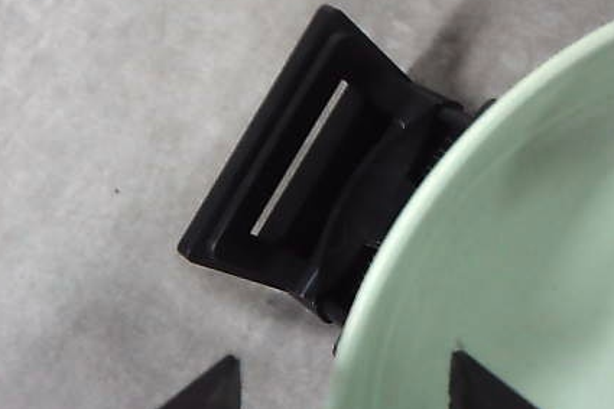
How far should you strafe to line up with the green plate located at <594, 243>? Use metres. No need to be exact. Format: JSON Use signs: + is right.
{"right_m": 0.06}
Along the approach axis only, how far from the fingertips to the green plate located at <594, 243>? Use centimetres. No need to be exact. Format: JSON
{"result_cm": 5}
